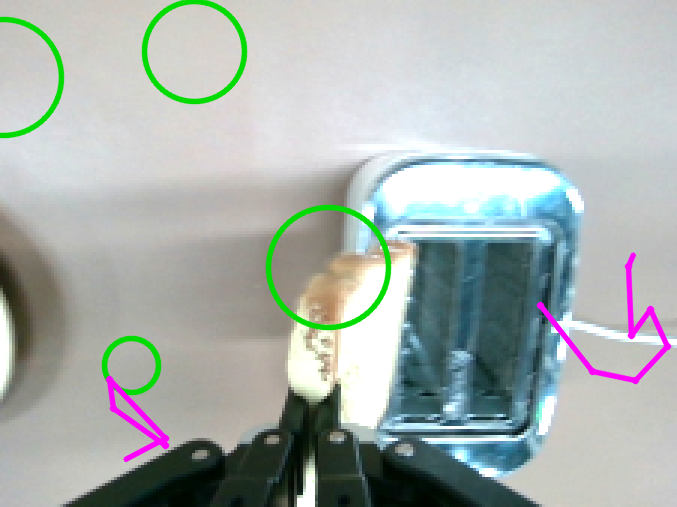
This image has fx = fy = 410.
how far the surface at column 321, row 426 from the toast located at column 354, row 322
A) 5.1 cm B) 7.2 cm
A
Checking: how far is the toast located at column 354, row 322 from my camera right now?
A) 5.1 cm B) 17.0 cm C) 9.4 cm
B
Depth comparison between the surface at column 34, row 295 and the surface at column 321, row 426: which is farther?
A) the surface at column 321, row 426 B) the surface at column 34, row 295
B
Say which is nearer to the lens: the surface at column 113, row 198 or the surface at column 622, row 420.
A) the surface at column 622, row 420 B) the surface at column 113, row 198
B
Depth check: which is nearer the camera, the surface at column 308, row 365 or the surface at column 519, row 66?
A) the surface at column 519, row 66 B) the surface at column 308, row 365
B
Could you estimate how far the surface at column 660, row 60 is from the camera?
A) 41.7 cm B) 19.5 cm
A
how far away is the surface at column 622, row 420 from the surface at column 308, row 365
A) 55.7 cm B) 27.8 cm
A
